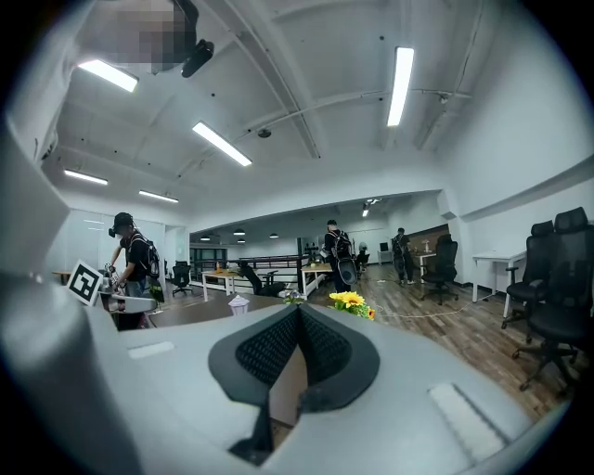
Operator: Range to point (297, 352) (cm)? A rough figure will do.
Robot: 40 cm
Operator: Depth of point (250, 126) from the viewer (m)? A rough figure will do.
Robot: 2.22 m
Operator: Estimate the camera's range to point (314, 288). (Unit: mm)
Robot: 3727 mm
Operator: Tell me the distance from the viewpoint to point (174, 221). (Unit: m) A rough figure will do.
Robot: 4.16 m
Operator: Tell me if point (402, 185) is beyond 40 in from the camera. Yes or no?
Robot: yes
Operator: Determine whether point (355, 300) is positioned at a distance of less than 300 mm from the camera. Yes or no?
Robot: no
